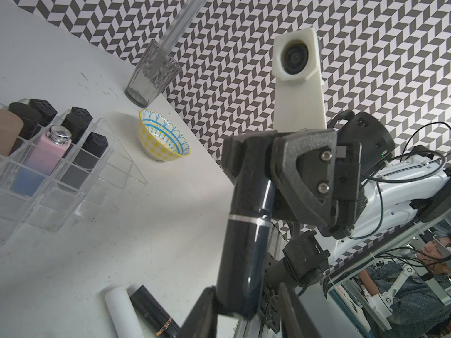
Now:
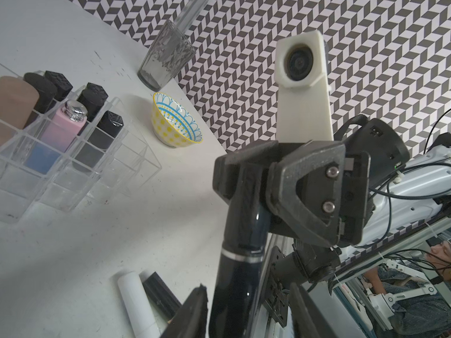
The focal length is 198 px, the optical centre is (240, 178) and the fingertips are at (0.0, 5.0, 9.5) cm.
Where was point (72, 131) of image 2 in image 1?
[56, 154]
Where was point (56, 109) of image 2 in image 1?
[40, 134]
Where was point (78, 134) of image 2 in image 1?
[62, 157]
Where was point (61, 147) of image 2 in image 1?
[46, 171]
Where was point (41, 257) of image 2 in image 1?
[28, 277]
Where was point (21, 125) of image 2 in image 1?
[6, 152]
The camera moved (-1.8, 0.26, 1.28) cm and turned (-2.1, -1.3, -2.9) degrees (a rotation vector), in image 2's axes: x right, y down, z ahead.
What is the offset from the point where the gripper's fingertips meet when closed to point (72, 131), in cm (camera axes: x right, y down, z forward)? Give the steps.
Match in image 1: (56, 154)
Lens distortion: small
Without the rotation = (56, 154) rotated by (2.1, 1.3, 2.9) degrees = (65, 138)
Shift in x = 65 - 72 = -7 px, too small to triangulate
Estimated depth ≈ 18.5 cm
Right of the camera ≈ -15.9 cm
Down from the camera ≈ -4.2 cm
Offset = (right, down, depth) - fingertips = (-15.9, -4.2, 18.5) - (0.0, 5.0, 9.5) = (-15.9, -9.2, 9.0) cm
Would closing now pinch that exact spot? no
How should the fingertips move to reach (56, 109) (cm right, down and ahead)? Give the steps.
Match in image 1: (40, 134)
Lens distortion: small
Without the rotation = (40, 134) rotated by (2.1, 1.3, 2.9) degrees = (50, 118)
Shift in y = 118 - 109 = 9 px, too small to triangulate
Estimated depth ≈ 17.5 cm
Right of the camera ≈ -16.4 cm
Down from the camera ≈ -5.8 cm
Offset = (right, down, depth) - fingertips = (-16.4, -5.8, 17.5) - (0.0, 5.0, 9.5) = (-16.4, -10.8, 8.0) cm
Would closing now pinch that exact spot? no
